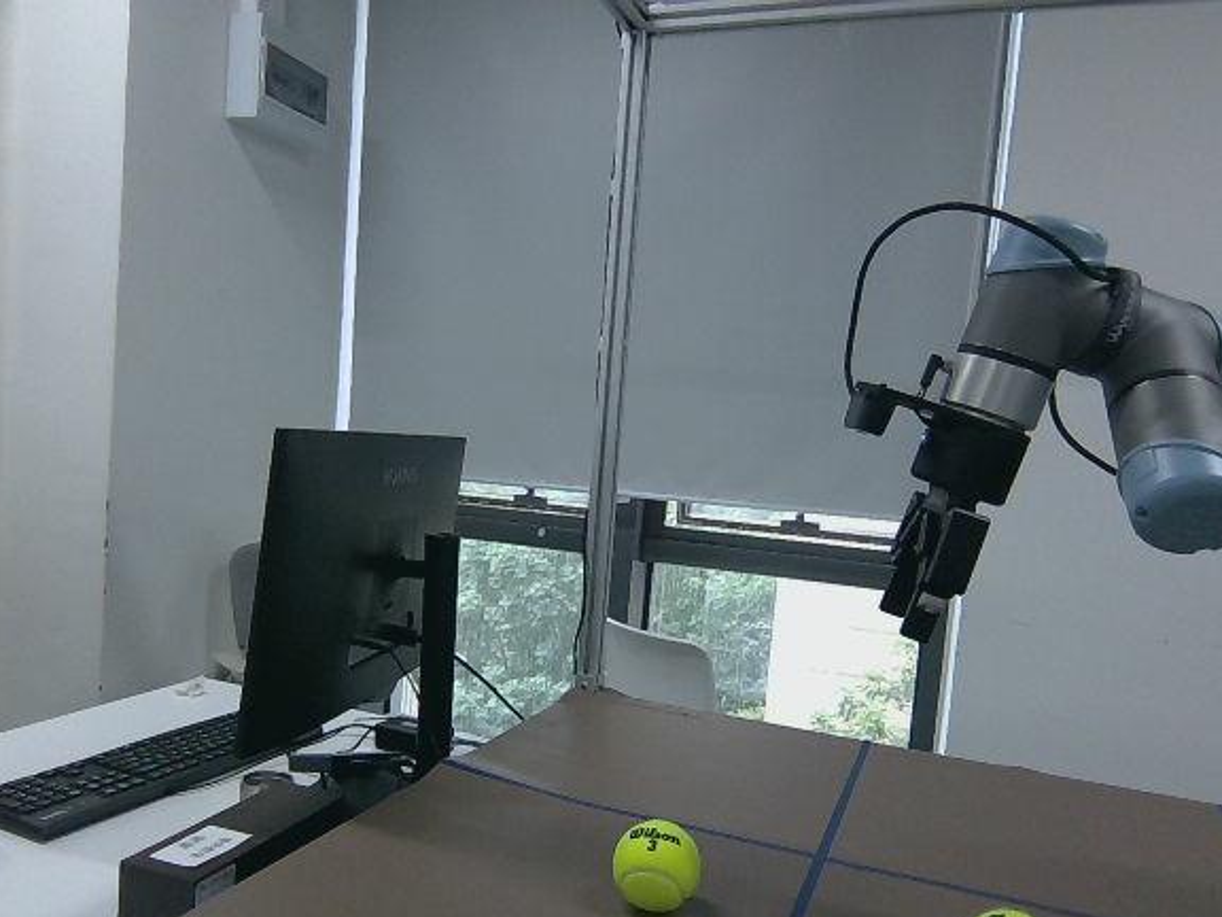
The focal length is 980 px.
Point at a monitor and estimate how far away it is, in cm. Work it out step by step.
Pixel: (355, 499)
Opposite edges: (334, 717), (370, 434)
Size in pixels = sqrt((370 - 334)^2 + (717 - 434)^2) = 285 px
Physical size: about 31.3 cm
Distance from the camera = focal length * physical size / size in pixels = 980 * 31.3 / 285 = 107.6 cm
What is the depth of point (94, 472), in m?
2.17
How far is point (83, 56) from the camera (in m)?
2.10
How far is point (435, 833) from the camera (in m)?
0.87
